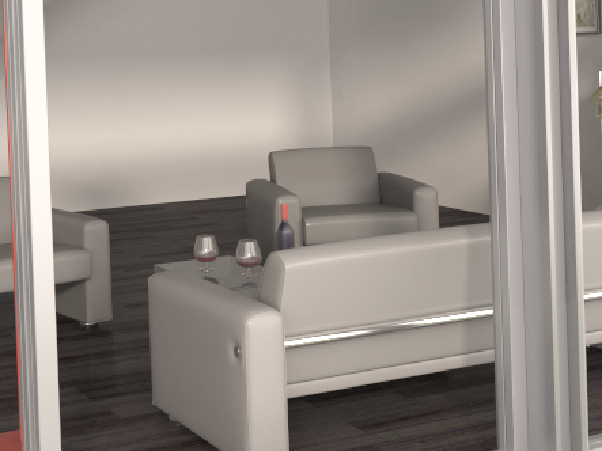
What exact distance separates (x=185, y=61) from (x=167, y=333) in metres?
6.29

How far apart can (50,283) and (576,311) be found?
65.9 inches

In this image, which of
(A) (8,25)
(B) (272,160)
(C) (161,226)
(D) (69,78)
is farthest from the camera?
(D) (69,78)

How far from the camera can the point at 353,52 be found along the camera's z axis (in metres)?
10.7

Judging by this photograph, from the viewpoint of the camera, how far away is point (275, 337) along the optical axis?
3.93 m

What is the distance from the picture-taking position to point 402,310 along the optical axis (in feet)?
13.9

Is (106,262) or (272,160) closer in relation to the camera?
(106,262)

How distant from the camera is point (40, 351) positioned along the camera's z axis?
10.0 ft

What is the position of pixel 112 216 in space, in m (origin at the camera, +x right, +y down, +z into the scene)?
(-1.53, -0.07, 9.75)

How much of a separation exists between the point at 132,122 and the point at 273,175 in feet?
10.7

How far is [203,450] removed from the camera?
14.0 feet

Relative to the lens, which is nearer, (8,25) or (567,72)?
(8,25)

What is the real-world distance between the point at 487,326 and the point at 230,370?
1.03 meters

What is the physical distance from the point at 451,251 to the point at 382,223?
251cm

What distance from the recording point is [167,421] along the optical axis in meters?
4.56

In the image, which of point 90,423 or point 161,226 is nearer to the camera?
point 90,423

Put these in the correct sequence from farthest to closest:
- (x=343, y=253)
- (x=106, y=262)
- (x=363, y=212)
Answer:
(x=363, y=212)
(x=106, y=262)
(x=343, y=253)

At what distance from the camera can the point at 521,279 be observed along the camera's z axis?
3880 mm

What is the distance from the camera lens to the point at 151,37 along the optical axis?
33.6ft

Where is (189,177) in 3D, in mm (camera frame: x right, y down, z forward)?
(-977, -420, 10572)

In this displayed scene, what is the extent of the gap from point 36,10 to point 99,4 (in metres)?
7.23

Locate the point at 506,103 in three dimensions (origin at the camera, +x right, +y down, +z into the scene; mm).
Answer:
(633, -378, 3777)

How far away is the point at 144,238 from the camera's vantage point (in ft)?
28.4
